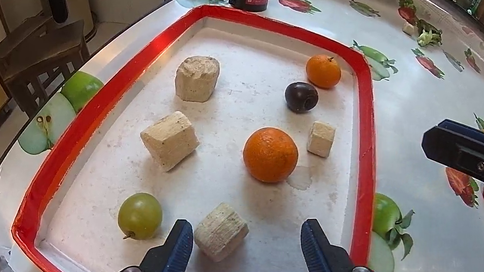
The distance between the lens and the green grape is 123 millimeters.
The dark plum has a width of 29 millimeters.
